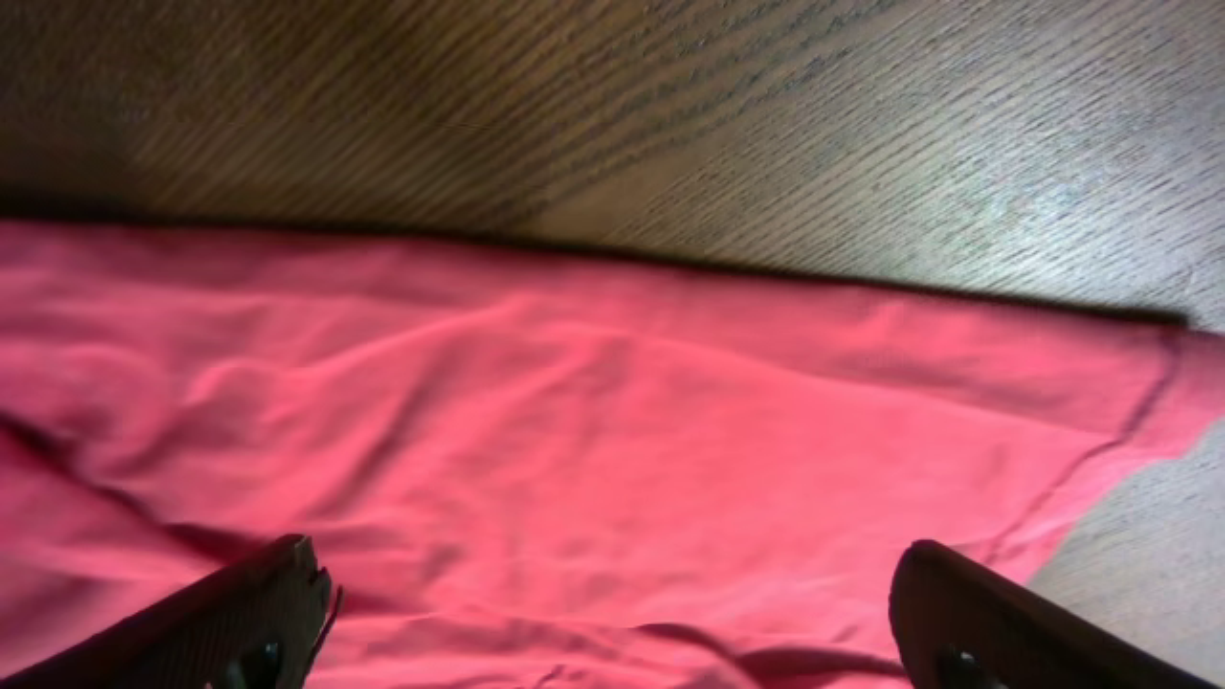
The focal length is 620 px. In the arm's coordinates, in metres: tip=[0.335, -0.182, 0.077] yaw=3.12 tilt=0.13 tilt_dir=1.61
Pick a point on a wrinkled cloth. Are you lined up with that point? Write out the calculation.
Wrinkled cloth: at (615, 460)
Spot straight below the gripper: (606, 305)
Gap right in the image ≈ 0.002 m
Gap up in the image ≈ -0.056 m
Image right, in the arm's axes = (cos(yaw), sin(yaw)) = (cos(3.12), sin(3.12)) = (-1.000, 0.022)
Image up, in the arm's axes = (-sin(yaw), cos(yaw)) = (-0.022, -1.000)
Move = gap right * image right + gap up * image up = 0.002 * (-1.000, 0.022) + (-0.056) * (-0.022, -1.000) = (-0.001, 0.056) m
Goal = tip + move = (0.335, -0.182) + (-0.001, 0.056) = (0.334, -0.126) m
Distance to move = sqrt((-0.001)^2 + 0.056^2) = 0.056 m
Lined up (within 0.02 m)? 0.056 >= 0.02, so no
